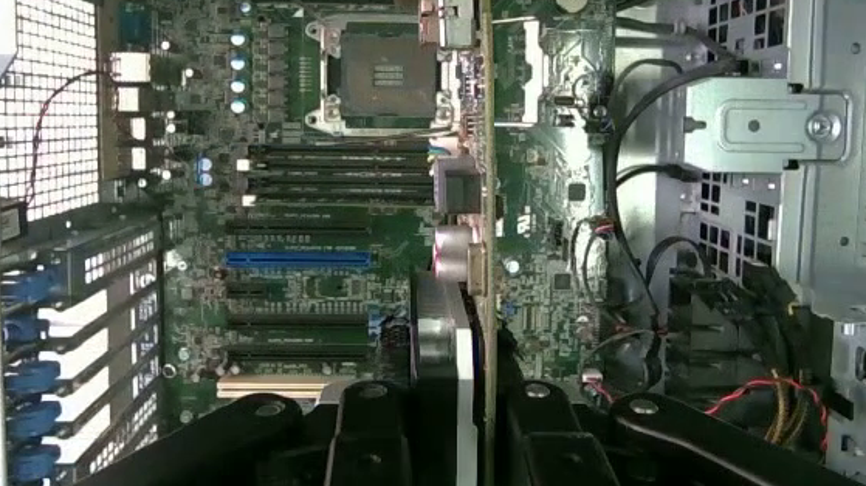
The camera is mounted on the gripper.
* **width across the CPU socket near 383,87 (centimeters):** 7.5
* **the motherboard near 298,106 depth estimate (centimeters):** 38.1
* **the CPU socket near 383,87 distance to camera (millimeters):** 380
